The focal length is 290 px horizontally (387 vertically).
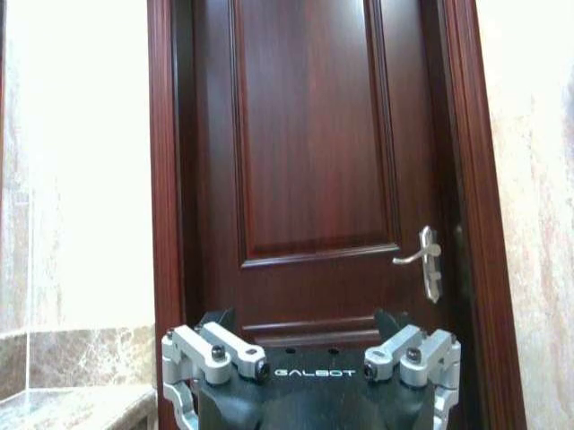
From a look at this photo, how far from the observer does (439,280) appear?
2.425 ft

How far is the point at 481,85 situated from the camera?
66.3cm

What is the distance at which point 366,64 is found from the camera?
2.686 ft

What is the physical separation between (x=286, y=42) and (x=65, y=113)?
0.691 meters

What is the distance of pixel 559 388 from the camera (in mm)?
608

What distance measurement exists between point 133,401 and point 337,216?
598 mm

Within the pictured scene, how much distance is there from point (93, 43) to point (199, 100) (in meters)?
0.350

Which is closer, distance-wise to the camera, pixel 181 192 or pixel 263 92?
pixel 181 192

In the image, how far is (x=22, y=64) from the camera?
92.9 centimetres

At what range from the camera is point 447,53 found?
70.1 cm

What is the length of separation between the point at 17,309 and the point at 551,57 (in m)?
1.455

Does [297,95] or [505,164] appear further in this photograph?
[297,95]

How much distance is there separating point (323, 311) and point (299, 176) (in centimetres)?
28.7

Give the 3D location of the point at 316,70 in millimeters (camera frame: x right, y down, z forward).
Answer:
(71, -319, 841)

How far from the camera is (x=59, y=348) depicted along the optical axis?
2.534ft

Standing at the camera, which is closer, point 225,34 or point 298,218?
point 298,218

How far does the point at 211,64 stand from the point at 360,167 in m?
0.508

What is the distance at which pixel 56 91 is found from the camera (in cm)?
89.9

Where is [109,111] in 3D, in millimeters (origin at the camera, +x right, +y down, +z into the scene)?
(-535, -235, 855)

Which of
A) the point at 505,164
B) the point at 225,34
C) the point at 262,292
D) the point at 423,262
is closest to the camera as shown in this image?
the point at 505,164

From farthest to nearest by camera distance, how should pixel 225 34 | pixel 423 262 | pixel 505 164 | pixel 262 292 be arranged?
1. pixel 225 34
2. pixel 262 292
3. pixel 423 262
4. pixel 505 164

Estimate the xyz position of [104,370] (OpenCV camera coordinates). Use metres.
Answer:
(-0.483, 0.296, 0.747)

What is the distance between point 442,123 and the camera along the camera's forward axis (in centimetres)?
73.4
